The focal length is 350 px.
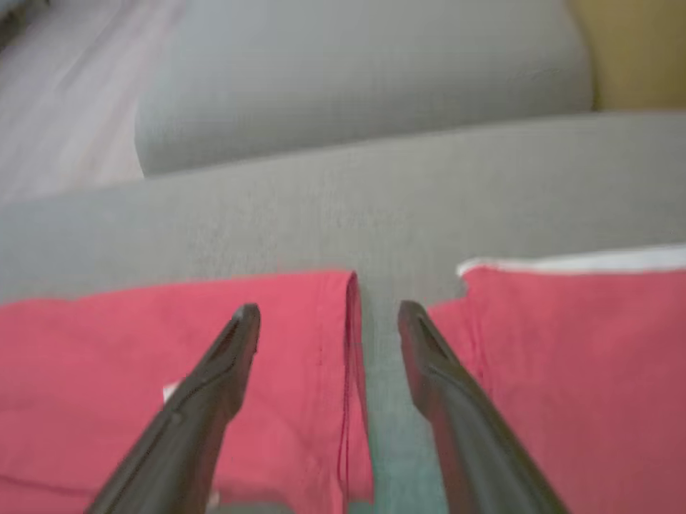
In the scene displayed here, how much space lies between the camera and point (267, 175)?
28.4cm

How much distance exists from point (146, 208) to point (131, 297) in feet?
0.344

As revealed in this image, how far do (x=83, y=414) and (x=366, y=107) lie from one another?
0.358 m

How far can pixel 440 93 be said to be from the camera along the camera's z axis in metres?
0.370

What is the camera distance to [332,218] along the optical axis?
23.6 centimetres

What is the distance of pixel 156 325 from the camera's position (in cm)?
19.0

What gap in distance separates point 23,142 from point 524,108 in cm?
160.3

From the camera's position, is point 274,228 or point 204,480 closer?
point 204,480

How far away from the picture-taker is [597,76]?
1.275 feet

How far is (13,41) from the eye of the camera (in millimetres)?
1945

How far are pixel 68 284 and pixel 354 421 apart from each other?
0.751 feet

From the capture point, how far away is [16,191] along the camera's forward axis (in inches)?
41.03

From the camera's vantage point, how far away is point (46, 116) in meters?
1.287

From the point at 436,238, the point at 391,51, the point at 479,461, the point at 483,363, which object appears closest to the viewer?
the point at 479,461

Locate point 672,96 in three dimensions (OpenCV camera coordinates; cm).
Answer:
(30.3, -14.8, 33.7)

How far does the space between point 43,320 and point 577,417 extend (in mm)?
290

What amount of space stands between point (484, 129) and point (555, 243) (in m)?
0.131

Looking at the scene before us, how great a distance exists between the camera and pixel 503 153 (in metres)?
0.260

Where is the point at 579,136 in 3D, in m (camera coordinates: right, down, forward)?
(0.168, -0.085, 0.262)

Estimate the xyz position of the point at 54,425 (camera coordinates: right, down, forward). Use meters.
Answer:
(-0.151, 0.088, 0.165)

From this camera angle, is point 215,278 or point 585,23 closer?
point 215,278

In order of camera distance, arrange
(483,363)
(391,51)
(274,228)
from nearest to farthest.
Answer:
1. (483,363)
2. (274,228)
3. (391,51)

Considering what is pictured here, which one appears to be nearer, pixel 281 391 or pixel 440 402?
pixel 440 402
